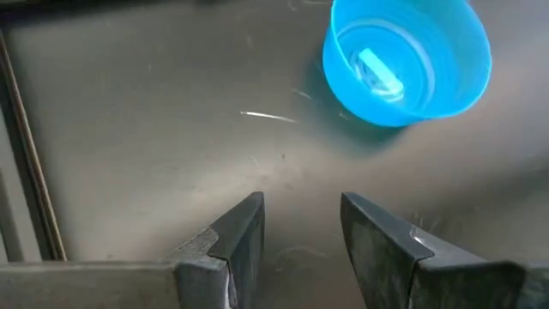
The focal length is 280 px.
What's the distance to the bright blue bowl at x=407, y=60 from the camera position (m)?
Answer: 0.24 metres
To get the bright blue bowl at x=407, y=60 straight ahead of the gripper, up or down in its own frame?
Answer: Up
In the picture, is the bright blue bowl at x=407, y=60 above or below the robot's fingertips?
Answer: Above
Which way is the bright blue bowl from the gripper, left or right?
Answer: Right
